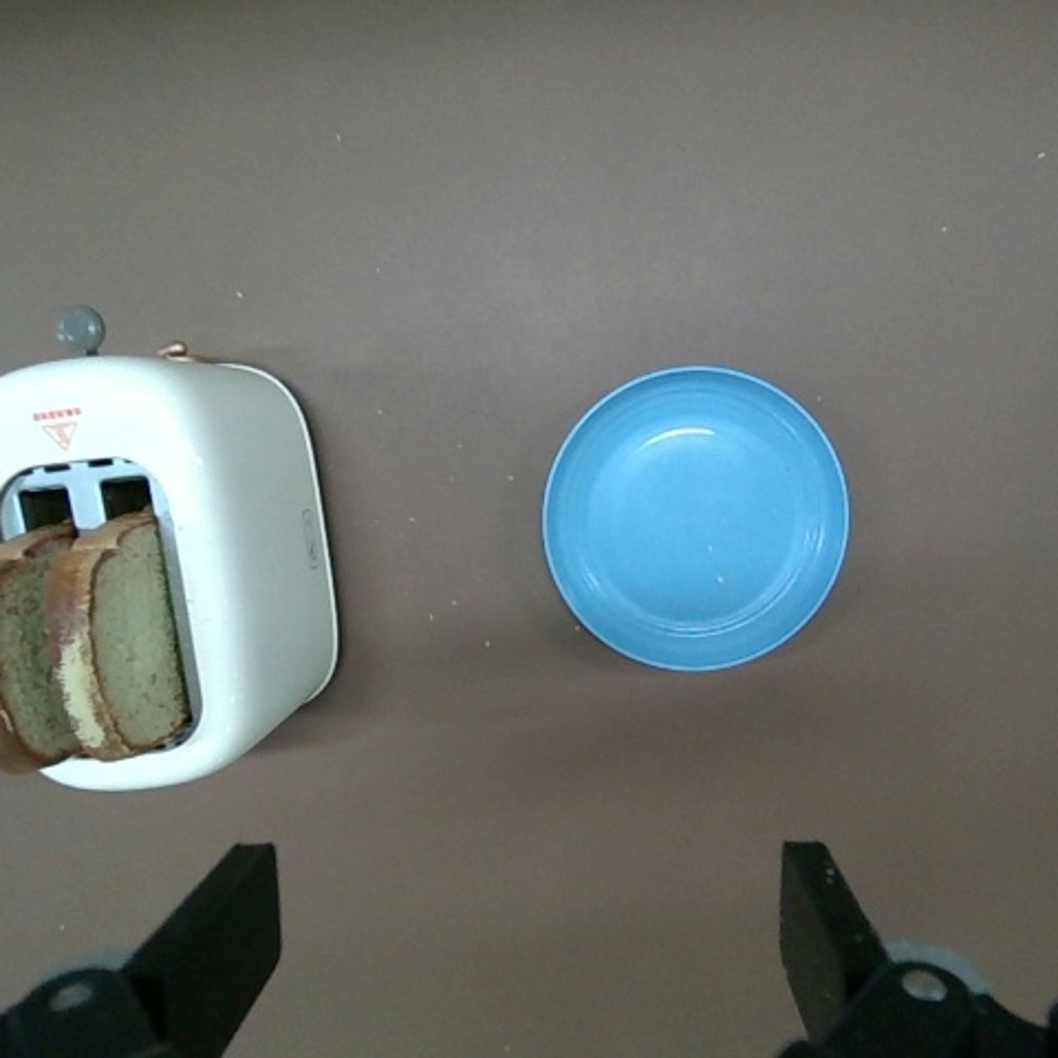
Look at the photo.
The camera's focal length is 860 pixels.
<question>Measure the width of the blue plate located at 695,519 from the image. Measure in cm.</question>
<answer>about 19.8 centimeters</answer>
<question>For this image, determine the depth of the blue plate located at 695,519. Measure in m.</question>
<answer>about 0.570 meters</answer>
